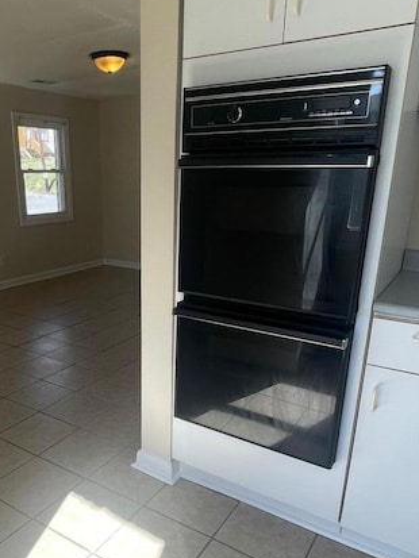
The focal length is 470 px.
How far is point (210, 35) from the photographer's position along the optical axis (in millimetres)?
1647

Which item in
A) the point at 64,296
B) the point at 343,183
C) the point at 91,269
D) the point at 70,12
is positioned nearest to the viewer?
the point at 343,183

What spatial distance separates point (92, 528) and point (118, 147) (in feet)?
18.7

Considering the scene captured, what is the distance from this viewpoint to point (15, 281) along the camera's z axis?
18.2ft

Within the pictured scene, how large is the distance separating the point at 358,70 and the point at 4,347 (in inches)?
123

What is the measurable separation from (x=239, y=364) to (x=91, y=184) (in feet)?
18.0

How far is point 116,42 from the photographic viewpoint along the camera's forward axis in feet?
12.9

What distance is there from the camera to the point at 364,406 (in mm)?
1614

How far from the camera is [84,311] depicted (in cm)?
462

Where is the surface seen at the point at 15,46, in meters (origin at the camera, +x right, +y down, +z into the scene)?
(-1.60, -1.87, 3.81)

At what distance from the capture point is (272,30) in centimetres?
156

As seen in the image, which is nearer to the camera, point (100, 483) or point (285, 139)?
point (285, 139)

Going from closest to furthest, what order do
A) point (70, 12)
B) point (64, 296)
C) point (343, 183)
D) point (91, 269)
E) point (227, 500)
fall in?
point (343, 183) < point (227, 500) < point (70, 12) < point (64, 296) < point (91, 269)

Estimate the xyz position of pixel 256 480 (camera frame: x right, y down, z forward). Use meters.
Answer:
(0.17, 0.80, 1.84)

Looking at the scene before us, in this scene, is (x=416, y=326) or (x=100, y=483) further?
(x=100, y=483)

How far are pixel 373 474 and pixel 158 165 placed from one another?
4.32 feet

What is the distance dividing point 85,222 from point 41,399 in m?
4.22

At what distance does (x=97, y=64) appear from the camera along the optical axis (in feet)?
13.2

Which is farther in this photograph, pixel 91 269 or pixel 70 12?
pixel 91 269

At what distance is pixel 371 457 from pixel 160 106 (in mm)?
1417

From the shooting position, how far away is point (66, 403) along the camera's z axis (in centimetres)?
269

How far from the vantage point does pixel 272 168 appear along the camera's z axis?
1.55 meters

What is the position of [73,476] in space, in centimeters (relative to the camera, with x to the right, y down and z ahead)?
(-62, 90, 200)
